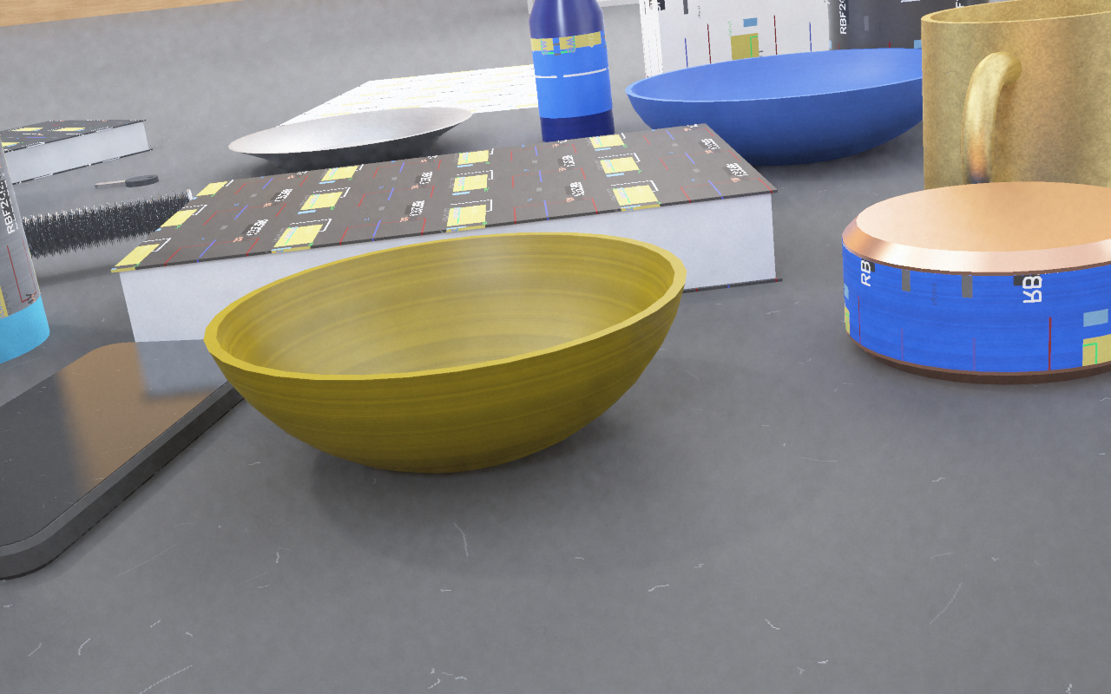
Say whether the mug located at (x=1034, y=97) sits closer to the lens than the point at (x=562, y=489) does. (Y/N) N.
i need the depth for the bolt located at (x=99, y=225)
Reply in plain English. Measured from the camera, the bolt located at (x=99, y=225) is 21.5 in away.
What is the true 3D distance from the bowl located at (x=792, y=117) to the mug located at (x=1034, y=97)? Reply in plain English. Straight-line distance, the bowl located at (x=792, y=117) to the mug located at (x=1034, y=97): 6.3 in.
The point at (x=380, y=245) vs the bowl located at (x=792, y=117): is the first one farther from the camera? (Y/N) N.
